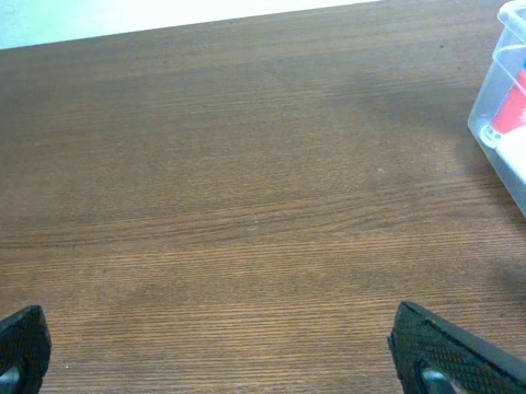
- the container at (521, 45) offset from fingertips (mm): right by 207, up by 60, forward by 197
